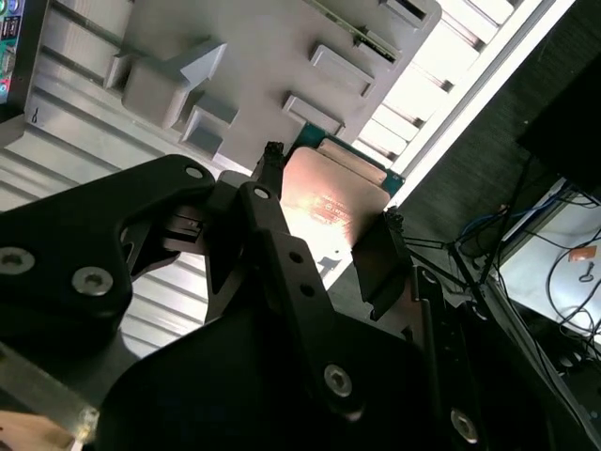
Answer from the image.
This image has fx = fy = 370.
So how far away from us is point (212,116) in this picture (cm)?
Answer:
30.6
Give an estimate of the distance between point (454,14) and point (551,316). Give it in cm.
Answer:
155.8
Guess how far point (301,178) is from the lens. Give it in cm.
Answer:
13.8
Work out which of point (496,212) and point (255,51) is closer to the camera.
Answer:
point (255,51)
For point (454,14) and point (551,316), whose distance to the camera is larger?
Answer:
point (551,316)
